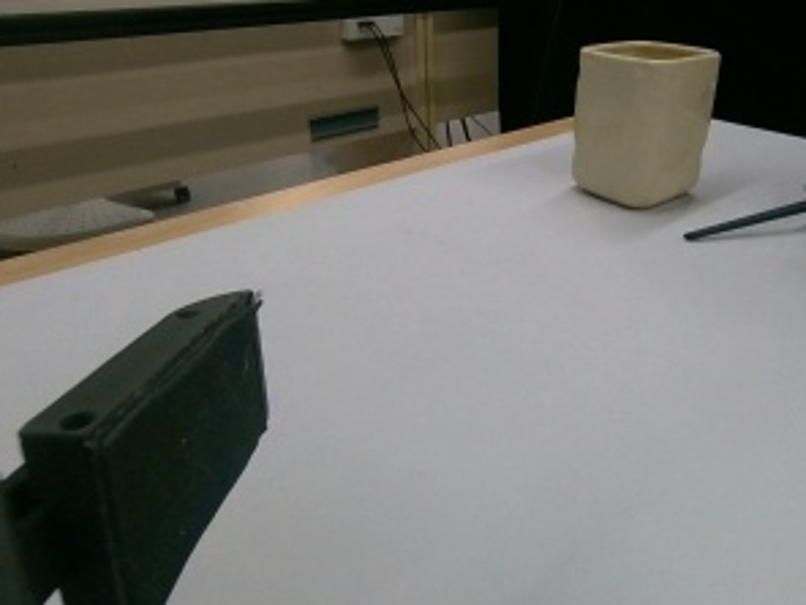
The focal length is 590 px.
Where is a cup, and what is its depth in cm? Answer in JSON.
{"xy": [643, 121], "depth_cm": 40.6}
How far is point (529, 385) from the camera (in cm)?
26.7
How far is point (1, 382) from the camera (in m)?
0.269
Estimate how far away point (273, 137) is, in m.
1.491
